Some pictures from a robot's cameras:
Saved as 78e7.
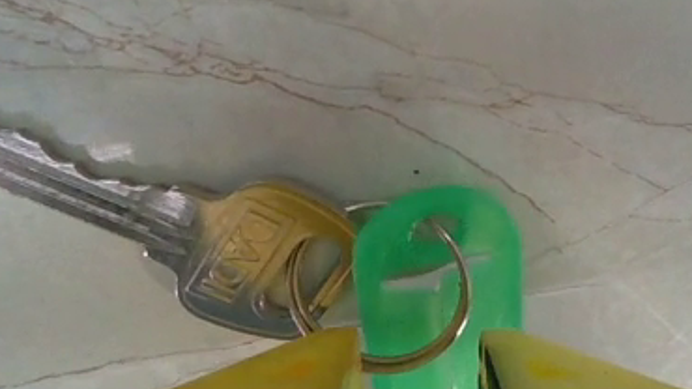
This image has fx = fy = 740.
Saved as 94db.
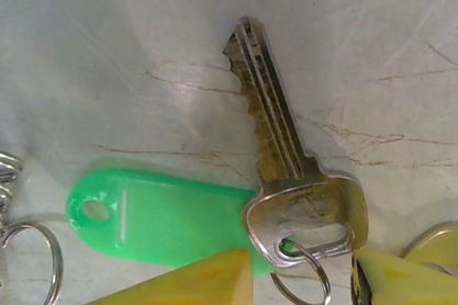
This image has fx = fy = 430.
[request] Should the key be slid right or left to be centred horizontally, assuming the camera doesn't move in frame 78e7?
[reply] right
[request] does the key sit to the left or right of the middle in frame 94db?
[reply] right
